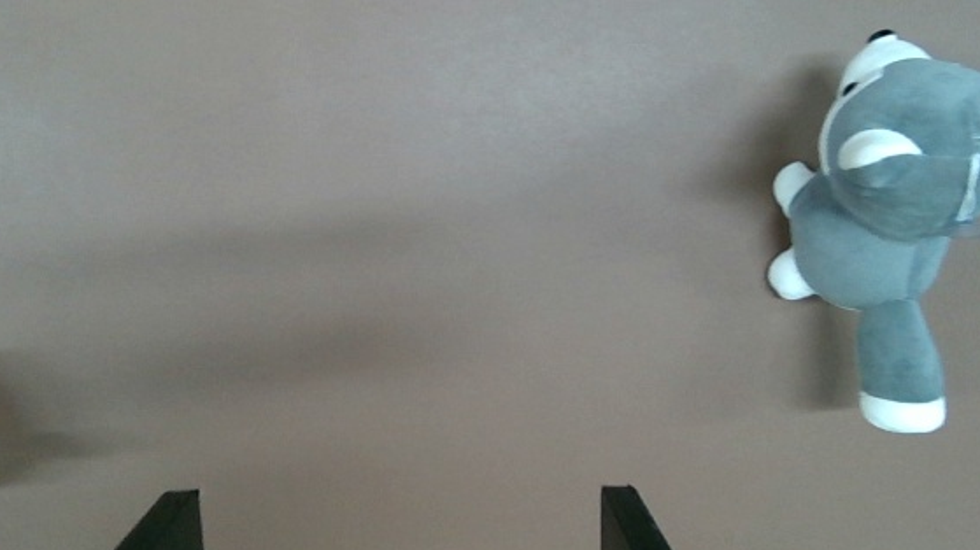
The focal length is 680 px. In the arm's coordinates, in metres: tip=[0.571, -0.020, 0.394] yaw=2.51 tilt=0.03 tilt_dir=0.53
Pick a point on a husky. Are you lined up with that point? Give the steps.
Husky: pixel (893, 225)
Where the gripper would land: (435, 256)
Offset right in the picture ~ 0.296 m
Offset up in the picture ~ 0.034 m
Picture right, in the arm's axes = (cos(yaw), sin(yaw)) = (cos(2.51), sin(2.51)) = (-0.807, 0.590)
Picture up, in the arm's axes = (-sin(yaw), cos(yaw)) = (-0.590, -0.807)
Move = offset right * picture right + offset up * picture up = 0.296 * (-0.807, 0.590) + 0.034 * (-0.590, -0.807) = (-0.259, 0.147) m
Target = tip + move = (0.571, -0.020) + (-0.259, 0.147) = (0.312, 0.127) m
Distance to move = sqrt((-0.259)**2 + 0.147**2) = 0.298 m
Lined up (within 0.02 m)? 0.298 >= 0.02, so no
